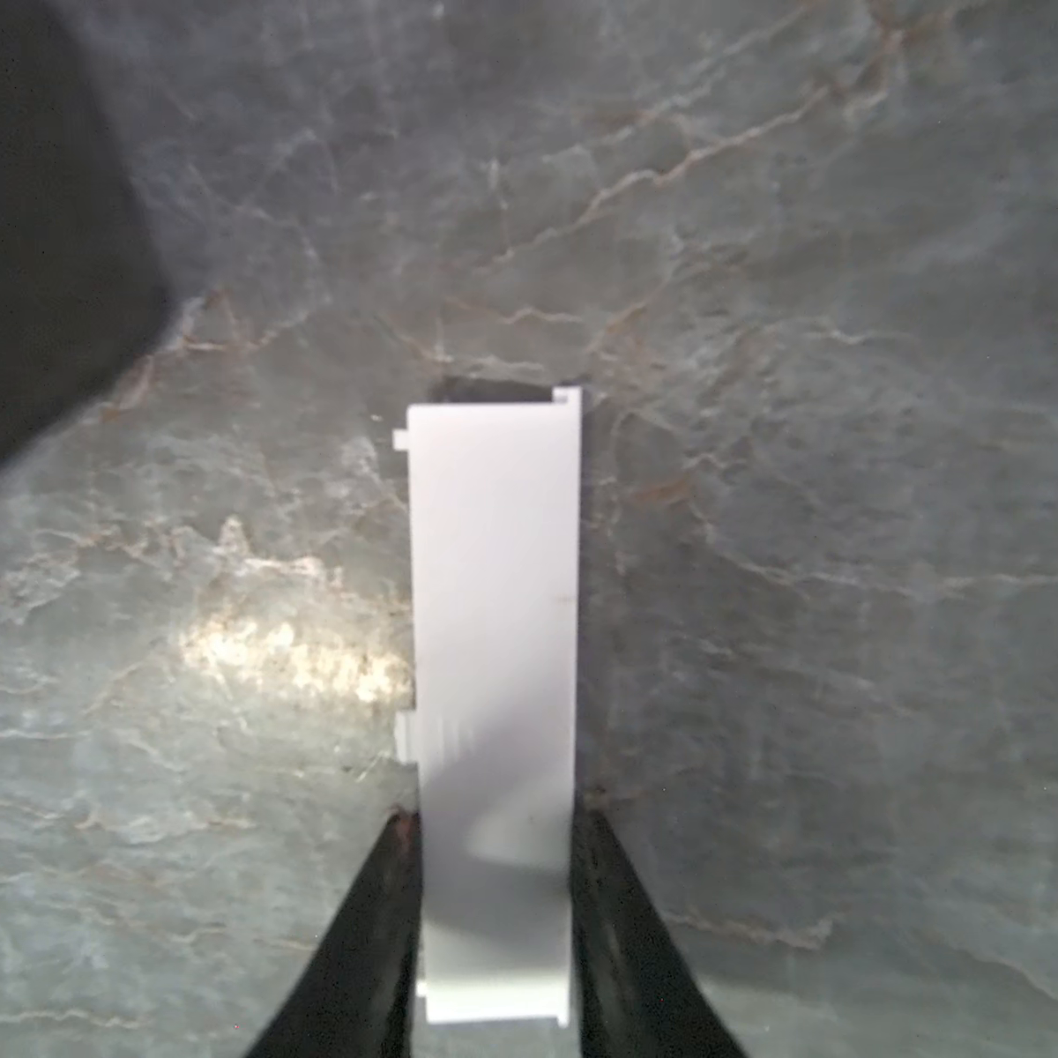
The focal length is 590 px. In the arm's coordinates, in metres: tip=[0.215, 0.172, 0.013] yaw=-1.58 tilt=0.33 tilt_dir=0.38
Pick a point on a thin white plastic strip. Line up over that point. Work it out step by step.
Thin white plastic strip: pixel (482, 942)
Spot straight below the gripper: (494, 846)
Error right in the picture: about -0.002 m
Error up in the picture: about -0.015 m
Picture right, in the arm's axes = (cos(yaw), sin(yaw)) = (cos(-1.58), sin(-1.58)) = (-0.009, -1.000)
Picture up, in the arm's axes = (-sin(yaw), cos(yaw)) = (1.000, -0.009)
Move = error right * picture right + error up * picture up = -0.002 * (-0.009, -1.000) + (-0.015) * (1.000, -0.009) = (-0.015, 0.002) m
Goal = tip + move = (0.215, 0.172) + (-0.015, 0.002) = (0.200, 0.174) m
Length of the move = sqrt((-0.015)^2 + 0.002^2) = 0.015 m
Lined up to begin with (within 0.02 m)? 0.015 < 0.02, so yes
